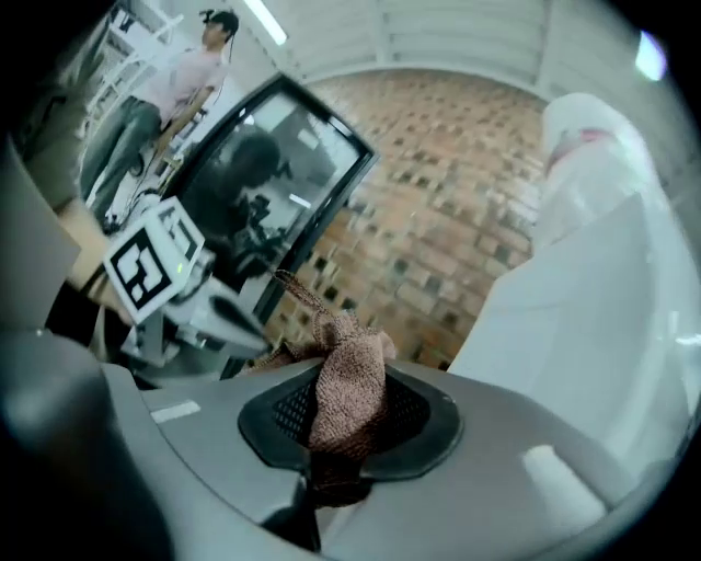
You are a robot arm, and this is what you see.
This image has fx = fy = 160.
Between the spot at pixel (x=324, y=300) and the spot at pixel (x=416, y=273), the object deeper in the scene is the spot at pixel (x=324, y=300).
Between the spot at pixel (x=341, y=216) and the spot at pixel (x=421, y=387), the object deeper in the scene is the spot at pixel (x=341, y=216).
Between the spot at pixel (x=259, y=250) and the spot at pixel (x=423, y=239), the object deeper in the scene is the spot at pixel (x=423, y=239).
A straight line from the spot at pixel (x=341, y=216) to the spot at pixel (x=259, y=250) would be 0.325 meters long.
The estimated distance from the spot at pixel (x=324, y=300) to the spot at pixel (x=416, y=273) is 0.292 meters.
